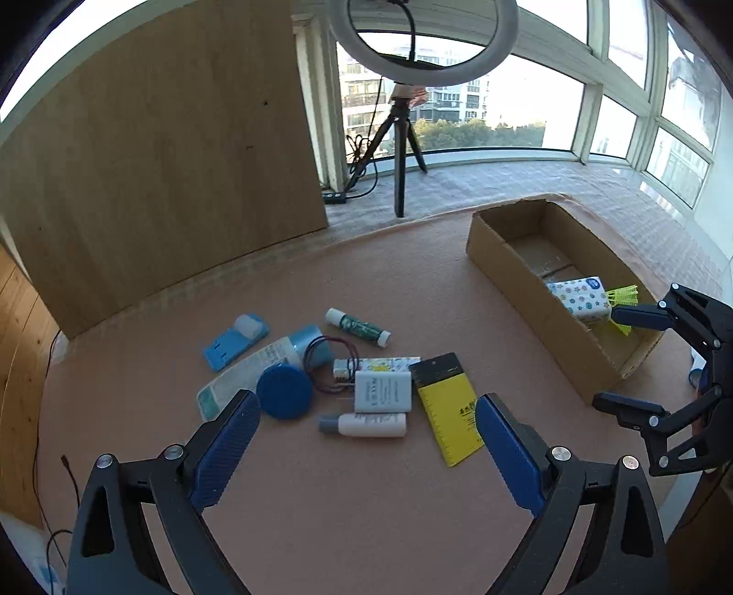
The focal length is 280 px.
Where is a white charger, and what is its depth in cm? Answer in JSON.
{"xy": [378, 391], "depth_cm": 22.4}
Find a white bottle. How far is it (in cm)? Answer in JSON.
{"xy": [349, 424], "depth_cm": 21.4}
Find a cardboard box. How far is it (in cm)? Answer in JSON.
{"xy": [530, 242], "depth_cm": 36.6}
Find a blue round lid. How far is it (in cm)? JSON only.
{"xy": [283, 385], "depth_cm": 22.5}
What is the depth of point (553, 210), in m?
0.342
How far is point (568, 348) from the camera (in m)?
0.226
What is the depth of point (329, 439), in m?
0.222
